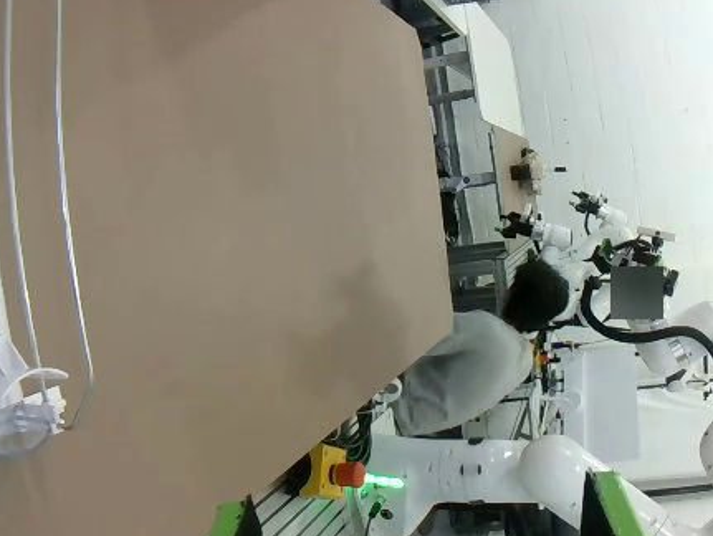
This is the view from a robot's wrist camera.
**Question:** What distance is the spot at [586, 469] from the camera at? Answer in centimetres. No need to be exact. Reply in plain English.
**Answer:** The spot at [586, 469] has a depth from the camera of 82 cm.

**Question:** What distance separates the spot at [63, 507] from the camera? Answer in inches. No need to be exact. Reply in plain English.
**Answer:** The spot at [63, 507] has a depth from the camera of 13 in.

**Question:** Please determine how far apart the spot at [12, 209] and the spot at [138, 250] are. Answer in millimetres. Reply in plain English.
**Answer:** Measured in 3D, the distance from the spot at [12, 209] to the spot at [138, 250] is 115 mm.

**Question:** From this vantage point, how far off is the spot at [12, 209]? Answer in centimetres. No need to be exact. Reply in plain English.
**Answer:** The spot at [12, 209] has a depth from the camera of 33 cm.

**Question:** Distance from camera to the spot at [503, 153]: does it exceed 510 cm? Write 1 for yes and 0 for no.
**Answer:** 0

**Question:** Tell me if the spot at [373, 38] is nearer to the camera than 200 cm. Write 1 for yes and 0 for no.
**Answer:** 1

